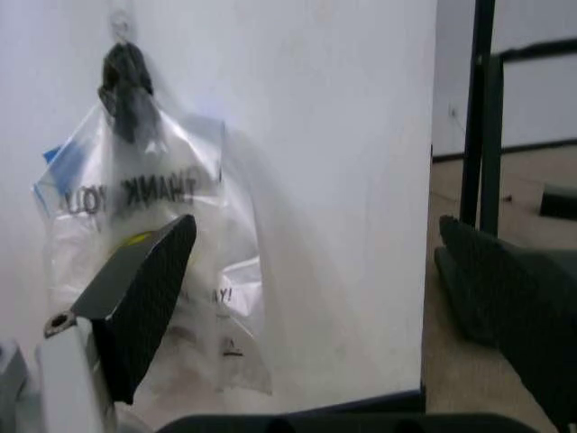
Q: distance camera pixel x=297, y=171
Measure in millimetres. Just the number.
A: 518
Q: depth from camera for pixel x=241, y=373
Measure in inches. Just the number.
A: 17.6
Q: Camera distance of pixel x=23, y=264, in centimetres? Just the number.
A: 51.0
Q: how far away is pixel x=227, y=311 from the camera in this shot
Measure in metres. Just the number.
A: 0.435
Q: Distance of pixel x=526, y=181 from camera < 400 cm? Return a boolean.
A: true
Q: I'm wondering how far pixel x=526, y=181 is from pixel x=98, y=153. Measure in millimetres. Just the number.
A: 2334
